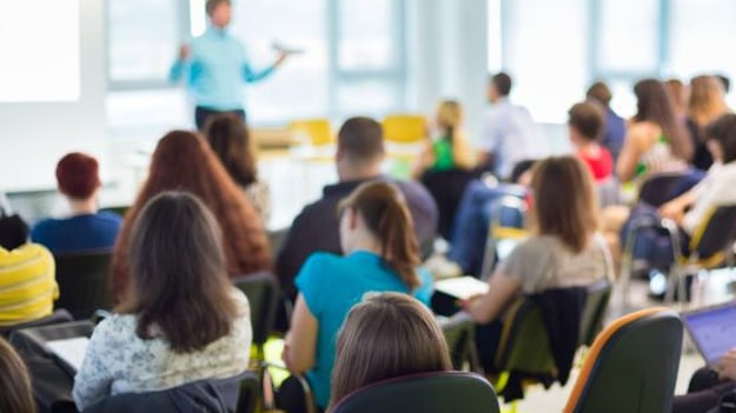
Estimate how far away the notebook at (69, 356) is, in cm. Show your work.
Opposite edges: (43, 345), (87, 345)
Actual size ≈ 12.1 cm
Apparent size = 87 − 43 = 44 px
Focal length ≈ 1220 px
Distance = focal length × actual size / apparent size = 1220 × 12.1 / 44 = 335.5 cm
